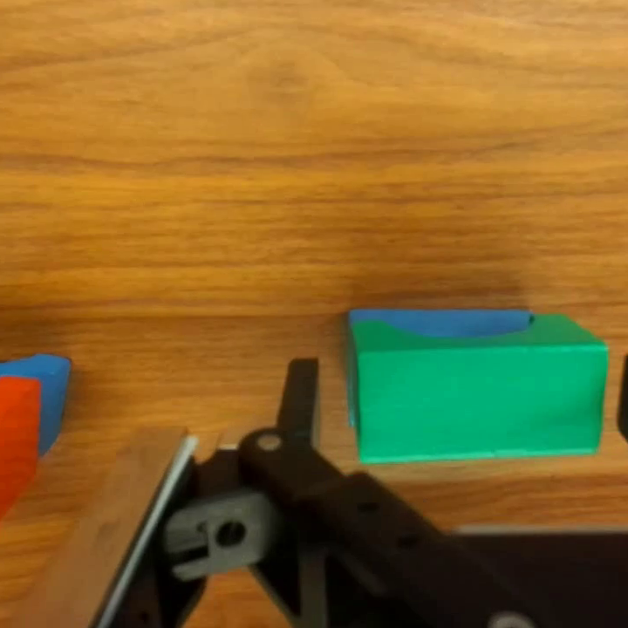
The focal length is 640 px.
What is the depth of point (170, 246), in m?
0.189
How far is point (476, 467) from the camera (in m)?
0.212
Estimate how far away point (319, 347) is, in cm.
19.8
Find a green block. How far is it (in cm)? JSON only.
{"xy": [480, 406], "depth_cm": 15.6}
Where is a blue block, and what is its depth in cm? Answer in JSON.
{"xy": [454, 323], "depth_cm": 18.4}
